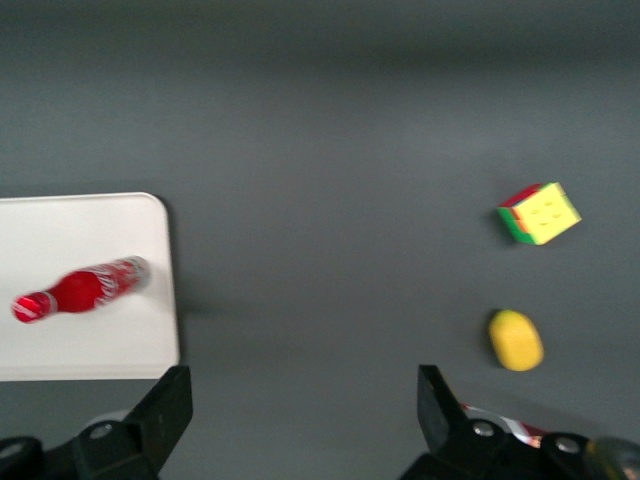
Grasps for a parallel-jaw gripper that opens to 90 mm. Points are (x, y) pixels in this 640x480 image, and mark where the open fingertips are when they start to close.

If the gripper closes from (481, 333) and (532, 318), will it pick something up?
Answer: Yes

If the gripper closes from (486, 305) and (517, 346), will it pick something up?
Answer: No

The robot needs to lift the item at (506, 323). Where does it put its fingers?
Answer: [[483, 351], [537, 327]]

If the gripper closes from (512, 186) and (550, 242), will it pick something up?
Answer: Yes

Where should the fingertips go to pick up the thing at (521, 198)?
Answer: [[510, 189], [556, 237]]

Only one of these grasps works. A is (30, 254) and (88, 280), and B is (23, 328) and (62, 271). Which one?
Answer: B

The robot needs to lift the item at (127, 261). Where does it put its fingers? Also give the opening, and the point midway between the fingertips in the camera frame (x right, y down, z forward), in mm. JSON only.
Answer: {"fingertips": [[48, 276], [66, 321]], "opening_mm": 49, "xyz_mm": [-276, 61, 395]}

